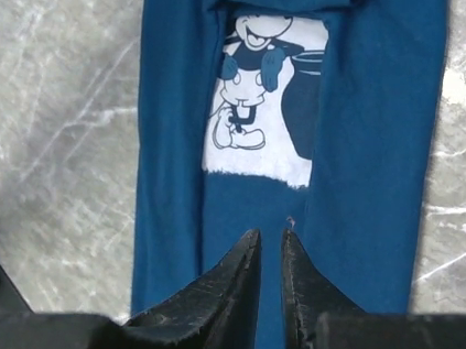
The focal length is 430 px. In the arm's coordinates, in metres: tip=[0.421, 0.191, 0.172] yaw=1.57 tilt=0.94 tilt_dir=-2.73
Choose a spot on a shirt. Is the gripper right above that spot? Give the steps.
Shirt: at (376, 145)
Where the gripper would land: (392, 206)
Gap right in the image ~ -0.010 m
Gap up in the image ~ 0.040 m
Image right, in the arm's axes = (cos(yaw), sin(yaw)) = (cos(1.57), sin(1.57)) = (0.001, 1.000)
Image up, in the arm's axes = (-sin(yaw), cos(yaw)) = (-1.000, 0.001)
Move = gap right * image right + gap up * image up = -0.010 * (0.001, 1.000) + 0.040 * (-1.000, 0.001) = (-0.040, -0.010) m
Goal = tip + move = (0.421, 0.191) + (-0.040, -0.010) = (0.381, 0.181) m
Length of the move = sqrt((-0.040)**2 + (-0.010)**2) = 0.041 m
Lined up (within 0.02 m)? 0.041 >= 0.02, so no
